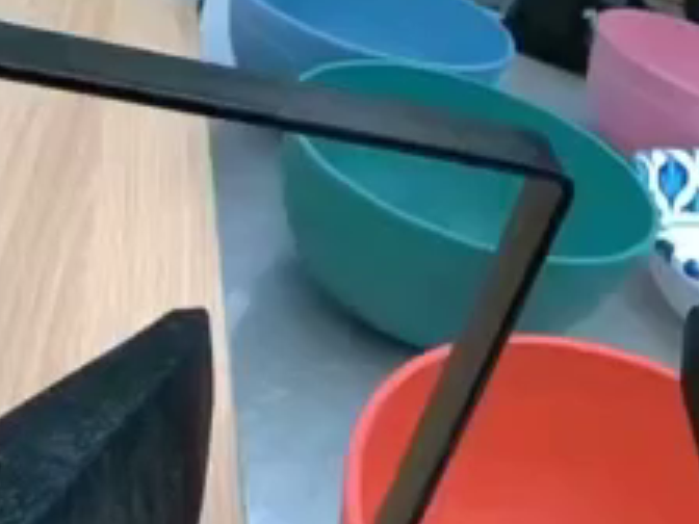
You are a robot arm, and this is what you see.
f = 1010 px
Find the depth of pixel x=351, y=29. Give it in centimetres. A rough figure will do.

60

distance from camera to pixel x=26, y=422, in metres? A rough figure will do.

0.08

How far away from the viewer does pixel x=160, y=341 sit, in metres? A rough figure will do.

0.10

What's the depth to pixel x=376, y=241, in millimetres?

367

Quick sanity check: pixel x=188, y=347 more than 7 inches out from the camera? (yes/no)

no

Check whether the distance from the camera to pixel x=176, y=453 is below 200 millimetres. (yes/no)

yes

